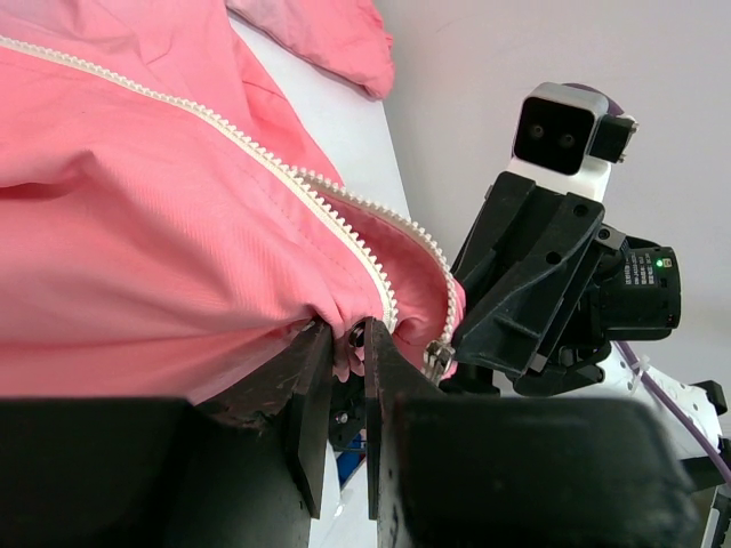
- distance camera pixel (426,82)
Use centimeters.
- Around 69.9 cm
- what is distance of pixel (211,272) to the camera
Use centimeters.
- Around 13.4 cm
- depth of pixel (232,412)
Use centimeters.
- Around 7.2 cm
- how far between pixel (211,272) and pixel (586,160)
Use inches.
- Around 8.8 in
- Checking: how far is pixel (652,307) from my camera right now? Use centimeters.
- Around 29.3 cm
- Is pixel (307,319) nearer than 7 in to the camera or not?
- Yep
